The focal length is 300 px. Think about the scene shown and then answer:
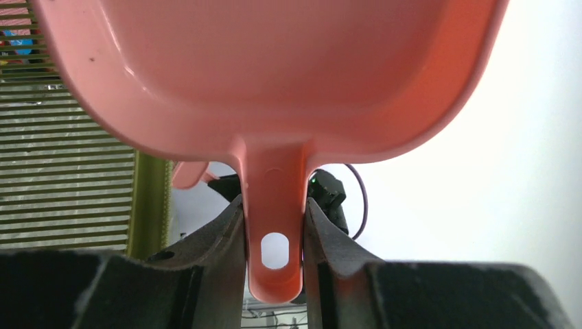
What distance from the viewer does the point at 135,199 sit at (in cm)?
16.7

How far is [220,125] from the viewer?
123 millimetres

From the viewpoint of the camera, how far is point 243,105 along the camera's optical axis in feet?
0.419

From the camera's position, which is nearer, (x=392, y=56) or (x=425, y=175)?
(x=392, y=56)

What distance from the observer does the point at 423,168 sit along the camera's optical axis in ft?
3.622

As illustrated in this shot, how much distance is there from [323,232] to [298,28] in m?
0.079

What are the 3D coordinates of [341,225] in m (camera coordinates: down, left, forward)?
(0.116, -0.099, 0.576)

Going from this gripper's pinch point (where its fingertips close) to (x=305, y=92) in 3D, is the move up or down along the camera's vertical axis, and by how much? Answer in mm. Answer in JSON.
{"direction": "up", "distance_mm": 49}

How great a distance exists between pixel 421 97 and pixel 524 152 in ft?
4.323

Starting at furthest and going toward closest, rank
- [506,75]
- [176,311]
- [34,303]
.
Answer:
1. [506,75]
2. [176,311]
3. [34,303]

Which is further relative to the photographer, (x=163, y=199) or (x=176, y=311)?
(x=163, y=199)

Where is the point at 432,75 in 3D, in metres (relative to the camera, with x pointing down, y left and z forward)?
(-0.035, -0.055, 0.115)

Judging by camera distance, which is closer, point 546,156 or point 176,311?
point 176,311

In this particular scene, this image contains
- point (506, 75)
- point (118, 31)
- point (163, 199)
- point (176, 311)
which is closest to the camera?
point (176, 311)

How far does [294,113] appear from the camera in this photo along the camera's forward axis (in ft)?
0.418

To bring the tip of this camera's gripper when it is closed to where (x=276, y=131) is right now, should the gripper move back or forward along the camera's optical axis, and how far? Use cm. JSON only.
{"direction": "back", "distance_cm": 3.0}

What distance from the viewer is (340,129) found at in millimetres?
121

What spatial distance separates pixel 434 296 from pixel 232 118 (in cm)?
10.8

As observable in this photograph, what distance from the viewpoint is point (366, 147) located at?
0.112m

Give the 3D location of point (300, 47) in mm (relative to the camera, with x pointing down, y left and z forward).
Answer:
(-48, -4, 119)

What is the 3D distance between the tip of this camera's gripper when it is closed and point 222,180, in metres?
0.432

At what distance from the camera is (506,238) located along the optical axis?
1.187 m

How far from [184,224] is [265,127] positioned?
0.993 meters

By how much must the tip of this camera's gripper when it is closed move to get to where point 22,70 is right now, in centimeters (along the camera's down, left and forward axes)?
(-14.8, 36.0, 25.2)

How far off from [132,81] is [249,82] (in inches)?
1.85

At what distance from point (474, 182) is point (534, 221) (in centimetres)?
31.8

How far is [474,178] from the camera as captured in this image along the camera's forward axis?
113.1cm
